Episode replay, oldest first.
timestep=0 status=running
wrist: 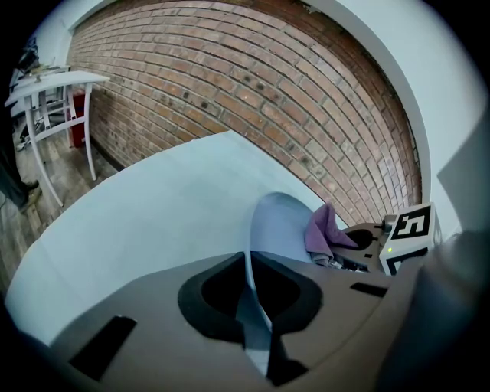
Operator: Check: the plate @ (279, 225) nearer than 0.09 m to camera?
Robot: no
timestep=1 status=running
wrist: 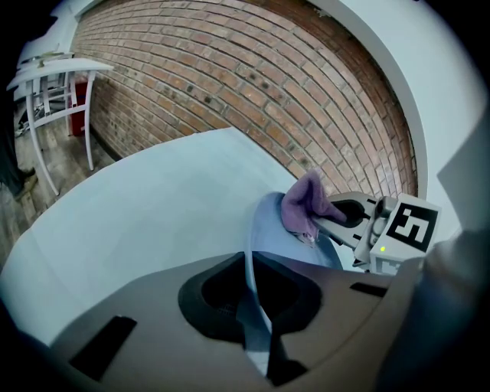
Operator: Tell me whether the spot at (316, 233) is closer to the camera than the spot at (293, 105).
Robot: yes
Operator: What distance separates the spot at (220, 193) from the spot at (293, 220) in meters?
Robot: It comes to 0.118 m.
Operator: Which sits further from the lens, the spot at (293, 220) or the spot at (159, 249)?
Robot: Looks like the spot at (293, 220).
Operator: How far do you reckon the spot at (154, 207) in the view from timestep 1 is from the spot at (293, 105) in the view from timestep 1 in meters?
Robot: Just about 0.524 m.
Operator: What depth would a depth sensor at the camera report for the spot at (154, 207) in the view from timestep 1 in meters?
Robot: The camera is 0.091 m from the spot at (154, 207) in the view from timestep 1.
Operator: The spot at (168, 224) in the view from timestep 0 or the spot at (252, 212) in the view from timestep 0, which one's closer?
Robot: Going with the spot at (168, 224) in the view from timestep 0.
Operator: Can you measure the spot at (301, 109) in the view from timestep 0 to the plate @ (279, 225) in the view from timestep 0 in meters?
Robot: ~0.455 m
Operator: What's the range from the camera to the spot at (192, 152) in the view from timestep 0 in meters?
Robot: 0.192 m from the camera.
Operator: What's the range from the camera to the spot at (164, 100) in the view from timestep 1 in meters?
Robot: Roughly 0.399 m from the viewpoint.
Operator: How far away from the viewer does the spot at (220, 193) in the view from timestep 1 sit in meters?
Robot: Depth: 0.158 m.
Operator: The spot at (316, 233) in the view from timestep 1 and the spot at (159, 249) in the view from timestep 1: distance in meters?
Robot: About 0.218 m, straight-line.
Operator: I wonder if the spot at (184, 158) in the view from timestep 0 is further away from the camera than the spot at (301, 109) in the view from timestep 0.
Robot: no
